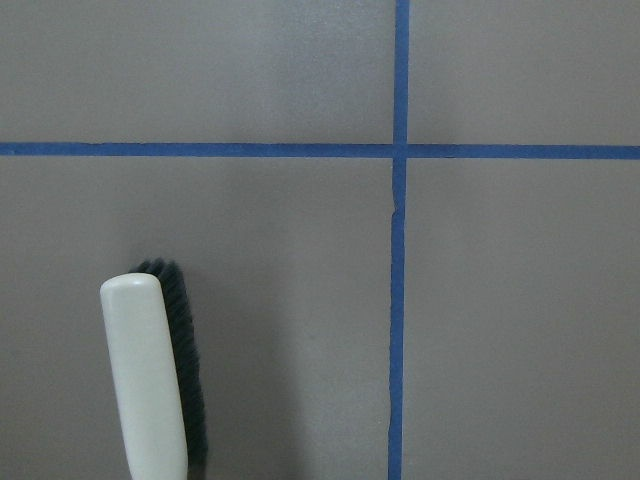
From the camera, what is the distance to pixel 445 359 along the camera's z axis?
341mm

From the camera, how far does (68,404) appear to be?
349mm

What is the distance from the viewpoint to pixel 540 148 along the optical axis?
1.095 feet

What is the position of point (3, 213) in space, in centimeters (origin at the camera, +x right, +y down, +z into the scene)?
(-23.7, -1.9, 34.4)

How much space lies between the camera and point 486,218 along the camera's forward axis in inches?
13.25

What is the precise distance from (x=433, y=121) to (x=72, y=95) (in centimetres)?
26.5

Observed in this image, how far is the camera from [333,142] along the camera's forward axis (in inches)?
13.26

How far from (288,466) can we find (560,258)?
25.3cm

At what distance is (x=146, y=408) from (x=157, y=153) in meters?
0.178

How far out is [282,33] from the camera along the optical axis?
1.098 feet

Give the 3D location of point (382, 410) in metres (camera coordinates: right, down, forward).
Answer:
(0.045, 0.128, 0.343)

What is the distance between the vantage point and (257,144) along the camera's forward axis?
0.338m

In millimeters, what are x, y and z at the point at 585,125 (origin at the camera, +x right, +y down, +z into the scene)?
(190, -81, 332)

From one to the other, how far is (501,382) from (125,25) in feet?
1.247

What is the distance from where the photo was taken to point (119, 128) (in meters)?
0.340

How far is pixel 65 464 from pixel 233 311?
0.175 meters

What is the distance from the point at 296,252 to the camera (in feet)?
1.117

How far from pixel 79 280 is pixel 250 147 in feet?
0.531
